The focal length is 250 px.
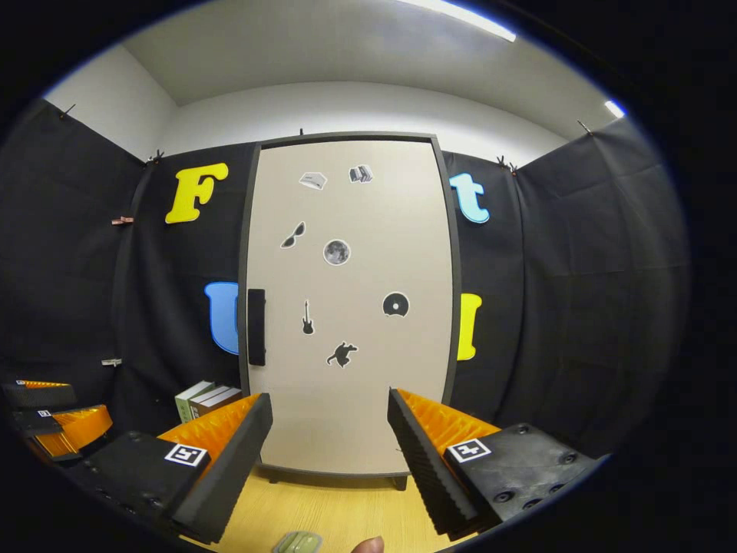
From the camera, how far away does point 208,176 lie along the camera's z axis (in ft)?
2.227

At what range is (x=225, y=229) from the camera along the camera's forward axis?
0.693 metres

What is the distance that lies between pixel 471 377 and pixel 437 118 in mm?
1573

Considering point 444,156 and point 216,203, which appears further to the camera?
point 444,156

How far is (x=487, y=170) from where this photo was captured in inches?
44.90

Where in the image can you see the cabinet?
(347, 399)

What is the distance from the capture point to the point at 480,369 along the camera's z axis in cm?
104.1

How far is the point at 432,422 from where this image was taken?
10.0cm

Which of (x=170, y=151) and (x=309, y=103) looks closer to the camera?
(x=170, y=151)

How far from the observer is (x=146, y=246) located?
0.573 metres

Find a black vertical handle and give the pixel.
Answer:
[256,326]

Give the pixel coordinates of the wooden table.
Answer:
(331, 511)

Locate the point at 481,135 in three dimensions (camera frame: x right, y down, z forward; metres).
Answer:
(0.771, -0.998, 1.218)

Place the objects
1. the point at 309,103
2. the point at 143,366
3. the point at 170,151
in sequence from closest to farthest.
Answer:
the point at 143,366 → the point at 170,151 → the point at 309,103

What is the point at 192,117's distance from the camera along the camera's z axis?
2.295ft

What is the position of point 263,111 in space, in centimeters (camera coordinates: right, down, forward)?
(-43.4, -87.9, 82.9)

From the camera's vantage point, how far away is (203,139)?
72.0 centimetres

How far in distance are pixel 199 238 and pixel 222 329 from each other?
34.7 centimetres

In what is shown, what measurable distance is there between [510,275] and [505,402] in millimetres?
771

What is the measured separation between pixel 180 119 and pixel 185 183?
0.521 metres
